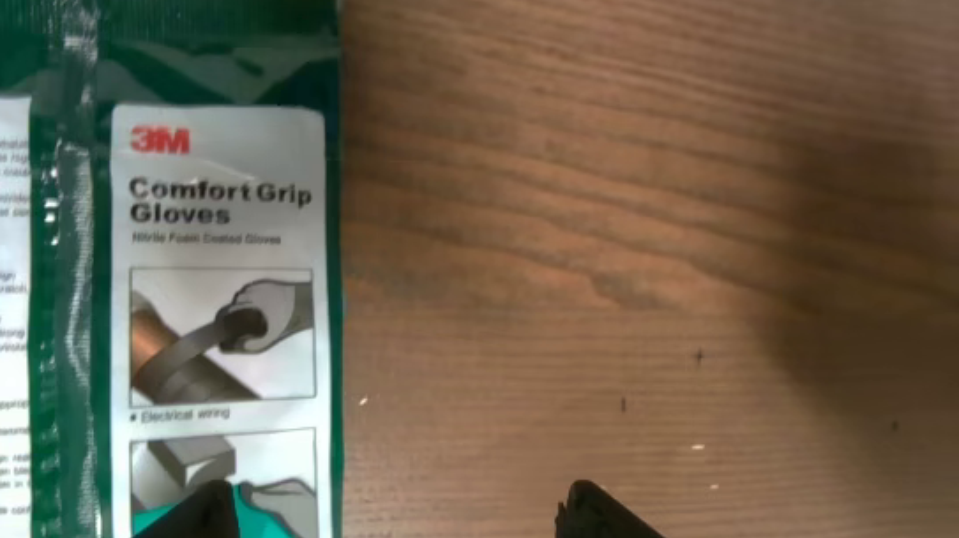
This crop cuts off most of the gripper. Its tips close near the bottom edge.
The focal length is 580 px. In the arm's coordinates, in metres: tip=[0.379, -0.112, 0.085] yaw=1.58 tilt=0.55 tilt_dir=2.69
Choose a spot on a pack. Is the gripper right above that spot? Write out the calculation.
Pack: at (85, 316)
Where the gripper would land: (323, 428)
Error right in the image ≈ -0.066 m
Error up in the image ≈ 0.032 m
Image right, in the arm's axes = (cos(yaw), sin(yaw)) = (cos(1.58), sin(1.58)) = (-0.009, 1.000)
Image up, in the arm's axes = (-sin(yaw), cos(yaw)) = (-1.000, -0.009)
Move = error right × image right + error up × image up = -0.066 × (-0.009, 1.000) + 0.032 × (-1.000, -0.009) = (-0.031, -0.066) m
Goal = tip + move = (0.379, -0.112) + (-0.031, -0.066) = (0.348, -0.178) m
Length of the move = √((-0.031)² + (-0.066)²) = 0.073 m
Lined up (within 0.02 m)? 0.073 ≥ 0.02, so no
